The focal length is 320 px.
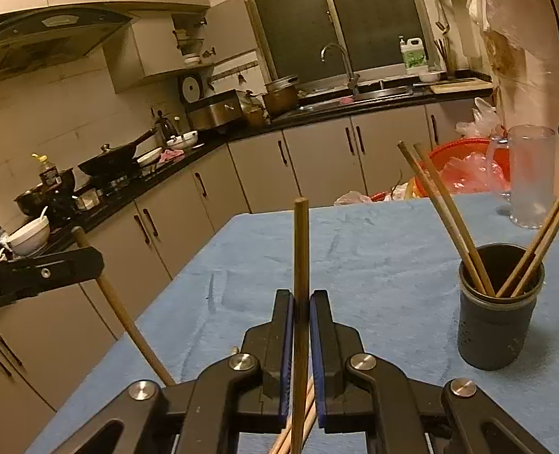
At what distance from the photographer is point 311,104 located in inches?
75.68

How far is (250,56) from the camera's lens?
201.7 centimetres

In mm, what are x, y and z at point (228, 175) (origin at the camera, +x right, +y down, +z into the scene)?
(-291, -287, 1805)

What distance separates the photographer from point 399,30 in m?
1.675

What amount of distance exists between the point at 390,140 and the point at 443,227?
1.080m

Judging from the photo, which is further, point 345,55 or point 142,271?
point 345,55

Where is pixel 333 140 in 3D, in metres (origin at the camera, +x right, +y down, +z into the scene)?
(0.268, -0.433, 1.564)

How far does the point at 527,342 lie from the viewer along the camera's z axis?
24.8cm

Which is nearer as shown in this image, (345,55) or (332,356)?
(332,356)

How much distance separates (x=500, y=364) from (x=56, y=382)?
1.192 meters

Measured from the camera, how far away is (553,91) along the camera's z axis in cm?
51.5

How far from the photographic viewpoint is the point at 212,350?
39.5cm

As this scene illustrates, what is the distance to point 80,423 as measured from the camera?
30.4 centimetres

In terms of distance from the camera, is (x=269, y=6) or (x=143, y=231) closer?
(x=143, y=231)

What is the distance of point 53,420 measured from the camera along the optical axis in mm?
312

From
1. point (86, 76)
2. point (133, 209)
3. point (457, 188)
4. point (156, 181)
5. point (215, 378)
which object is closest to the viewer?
point (215, 378)

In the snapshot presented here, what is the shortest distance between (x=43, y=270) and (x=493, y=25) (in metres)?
0.824

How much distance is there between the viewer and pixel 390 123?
1406 millimetres

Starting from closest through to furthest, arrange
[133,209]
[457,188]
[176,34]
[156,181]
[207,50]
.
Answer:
1. [457,188]
2. [133,209]
3. [156,181]
4. [176,34]
5. [207,50]

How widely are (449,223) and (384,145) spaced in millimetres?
1331

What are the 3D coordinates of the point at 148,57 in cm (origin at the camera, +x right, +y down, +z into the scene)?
(-75.5, -94.6, 153.8)

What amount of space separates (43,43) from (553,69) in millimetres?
1779

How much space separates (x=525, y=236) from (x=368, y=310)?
0.902 feet
